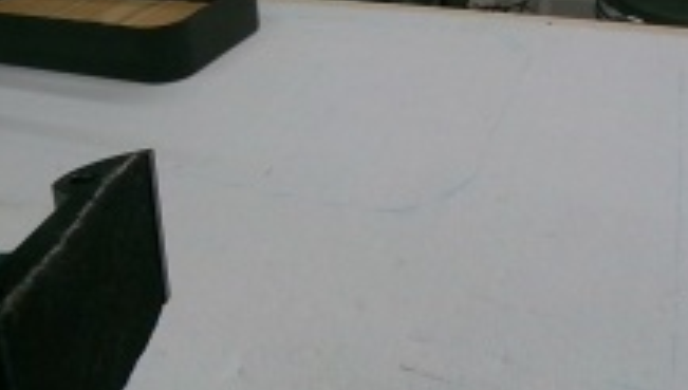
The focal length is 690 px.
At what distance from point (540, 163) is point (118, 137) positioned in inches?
7.01

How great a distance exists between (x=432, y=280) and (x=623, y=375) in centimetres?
5.9

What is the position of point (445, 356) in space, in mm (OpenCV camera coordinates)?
(27, 42, 183)

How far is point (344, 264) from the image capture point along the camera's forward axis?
21.9cm

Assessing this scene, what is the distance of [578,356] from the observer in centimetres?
18.0

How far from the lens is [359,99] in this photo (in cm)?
31.7

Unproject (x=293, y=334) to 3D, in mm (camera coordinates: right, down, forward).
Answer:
(-14, 39, 195)

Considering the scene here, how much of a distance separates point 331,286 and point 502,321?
0.051m

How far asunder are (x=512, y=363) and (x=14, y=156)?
0.223 meters

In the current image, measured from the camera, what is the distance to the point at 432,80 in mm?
329

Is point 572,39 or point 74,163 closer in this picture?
point 74,163

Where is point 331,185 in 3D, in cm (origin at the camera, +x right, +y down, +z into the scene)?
(-0.4, -0.4, 25.7)

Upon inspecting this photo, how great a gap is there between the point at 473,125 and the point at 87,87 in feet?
0.647

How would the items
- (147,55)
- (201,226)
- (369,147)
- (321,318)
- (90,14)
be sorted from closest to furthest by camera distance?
(321,318)
(201,226)
(369,147)
(147,55)
(90,14)

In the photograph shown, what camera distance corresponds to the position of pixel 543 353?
18.1 centimetres

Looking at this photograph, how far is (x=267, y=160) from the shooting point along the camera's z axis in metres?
0.277

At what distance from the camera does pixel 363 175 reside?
0.261 m

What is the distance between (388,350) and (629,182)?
11.7 centimetres

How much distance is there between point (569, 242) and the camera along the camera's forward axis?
219mm

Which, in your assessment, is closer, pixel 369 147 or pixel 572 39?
pixel 369 147

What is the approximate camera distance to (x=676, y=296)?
0.195m

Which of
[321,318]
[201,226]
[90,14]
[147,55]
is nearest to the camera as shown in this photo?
[321,318]

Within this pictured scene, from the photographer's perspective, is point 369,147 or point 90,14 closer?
point 369,147
